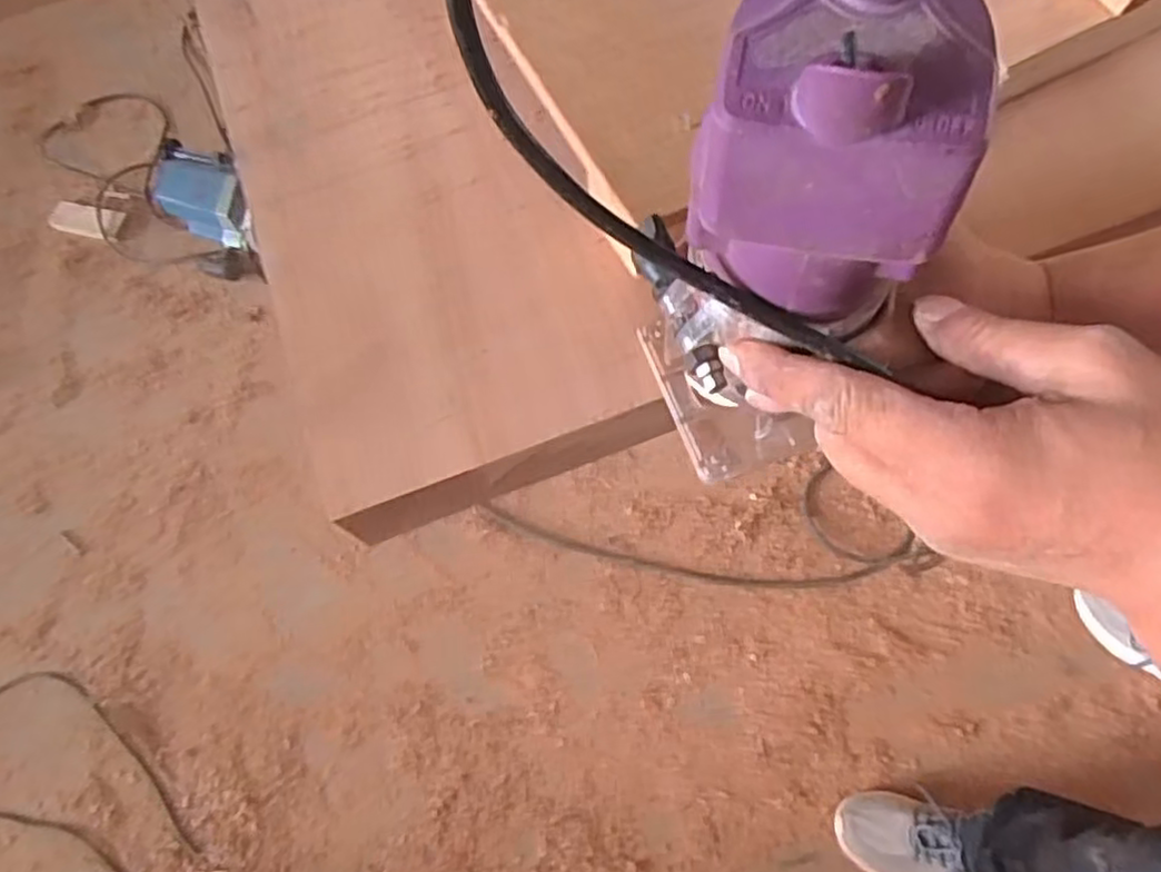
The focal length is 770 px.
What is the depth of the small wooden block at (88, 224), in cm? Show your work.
Endpoints: (49, 214), (120, 228)
Actual size ≈ 13.1 cm
Size in pixels = √((120 - 49)² + (228 - 214)²) = 72 px
Distance = focal length × actual size / size in pixels = 770 × 13.1 / 72 = 140.1 cm
